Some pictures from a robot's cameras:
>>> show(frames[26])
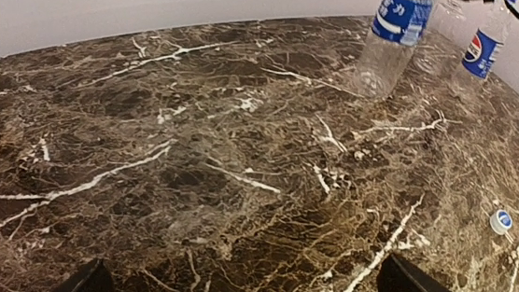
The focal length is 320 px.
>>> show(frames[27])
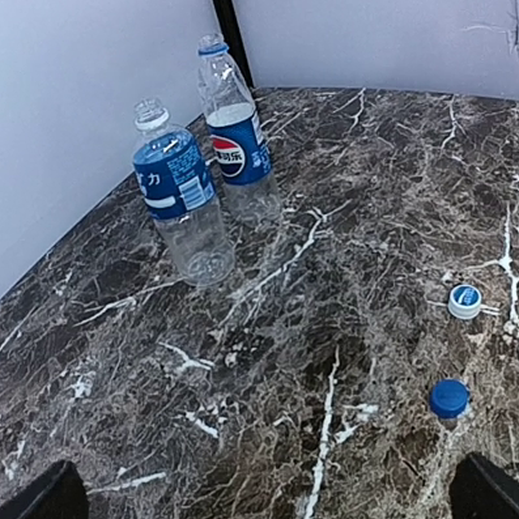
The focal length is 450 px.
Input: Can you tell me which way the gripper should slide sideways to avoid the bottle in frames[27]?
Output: right
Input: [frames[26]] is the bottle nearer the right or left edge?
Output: right
